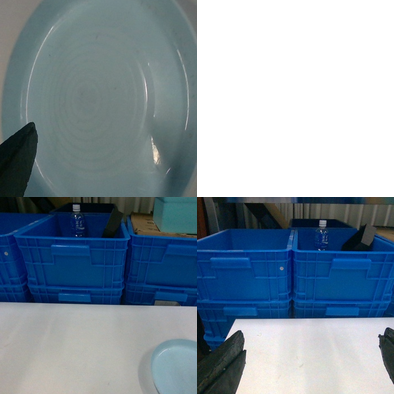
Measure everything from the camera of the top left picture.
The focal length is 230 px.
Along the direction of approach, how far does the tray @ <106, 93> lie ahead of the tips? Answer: I'd say 5.7 cm.
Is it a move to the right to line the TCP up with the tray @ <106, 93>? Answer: No.
